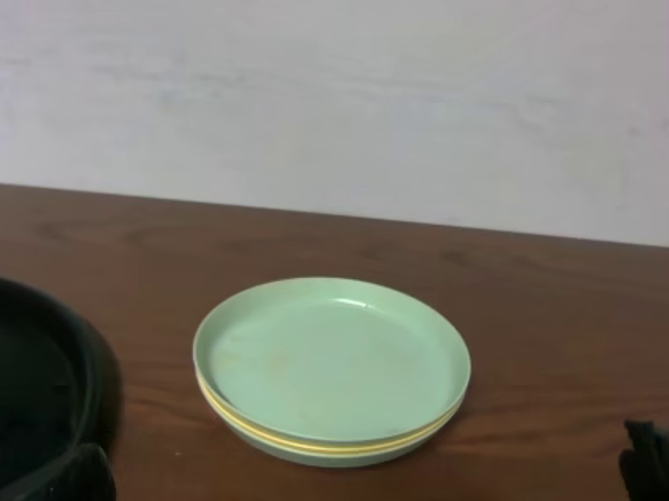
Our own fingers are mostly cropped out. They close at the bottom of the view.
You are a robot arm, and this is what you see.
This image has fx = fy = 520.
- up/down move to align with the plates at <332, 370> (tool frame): 133 mm down.
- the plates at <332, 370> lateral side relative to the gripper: Left.
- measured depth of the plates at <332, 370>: 365 mm.
